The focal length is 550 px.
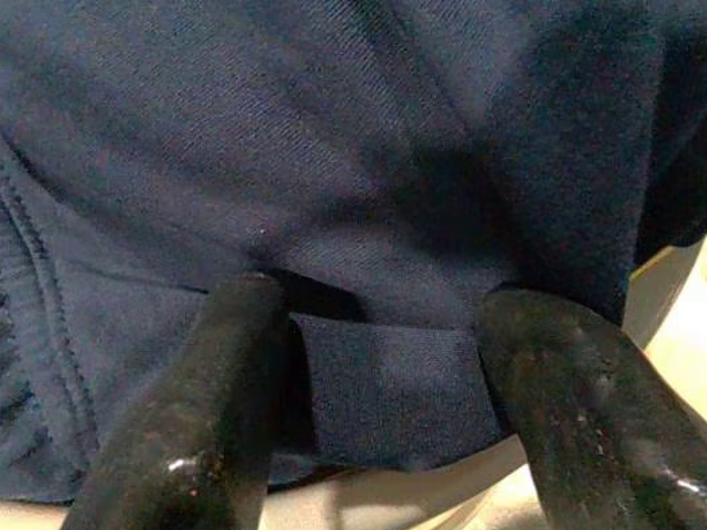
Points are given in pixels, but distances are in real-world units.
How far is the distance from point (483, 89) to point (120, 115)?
5.9cm

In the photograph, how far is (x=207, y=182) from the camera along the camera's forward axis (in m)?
0.102

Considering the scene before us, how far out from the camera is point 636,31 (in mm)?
74

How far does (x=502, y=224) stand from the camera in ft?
0.307

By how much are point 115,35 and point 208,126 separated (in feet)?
0.063

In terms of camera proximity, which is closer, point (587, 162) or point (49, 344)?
point (587, 162)

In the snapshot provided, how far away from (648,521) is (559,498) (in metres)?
0.017

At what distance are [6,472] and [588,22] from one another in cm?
12.5

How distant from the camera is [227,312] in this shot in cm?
8.6

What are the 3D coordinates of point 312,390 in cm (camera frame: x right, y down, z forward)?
(-0.8, 2.4, 10.4)

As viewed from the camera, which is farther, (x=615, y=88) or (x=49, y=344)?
(x=49, y=344)

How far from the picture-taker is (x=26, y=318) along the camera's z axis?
0.116 meters

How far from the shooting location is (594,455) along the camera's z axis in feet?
0.200

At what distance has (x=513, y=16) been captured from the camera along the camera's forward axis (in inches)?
2.95

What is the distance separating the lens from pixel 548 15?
7.4cm

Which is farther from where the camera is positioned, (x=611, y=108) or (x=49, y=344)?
(x=49, y=344)

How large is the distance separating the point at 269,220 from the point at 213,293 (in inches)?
0.71

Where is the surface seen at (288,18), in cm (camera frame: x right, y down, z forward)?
(-1.0, -3.8, 8.5)

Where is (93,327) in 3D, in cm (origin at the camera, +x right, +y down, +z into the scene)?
(-5.5, 1.3, 11.5)

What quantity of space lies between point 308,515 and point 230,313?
0.201ft

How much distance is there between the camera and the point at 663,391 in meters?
0.063
